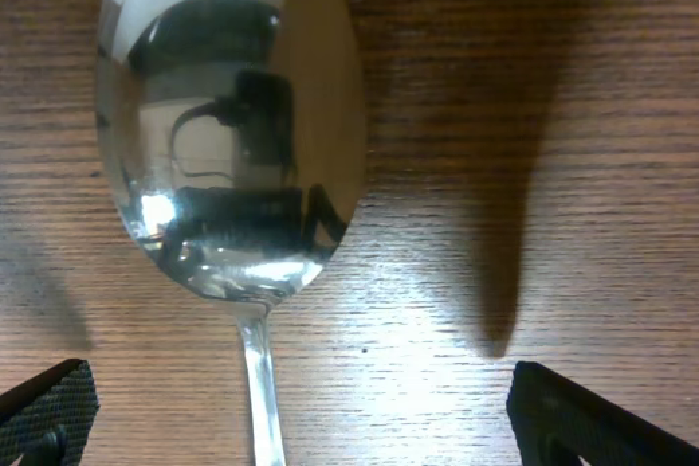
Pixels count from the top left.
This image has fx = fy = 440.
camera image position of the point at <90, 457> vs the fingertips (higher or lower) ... lower
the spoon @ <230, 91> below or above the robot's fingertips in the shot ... above
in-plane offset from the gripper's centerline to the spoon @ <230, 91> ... left: 9 millimeters, up: 62 millimeters
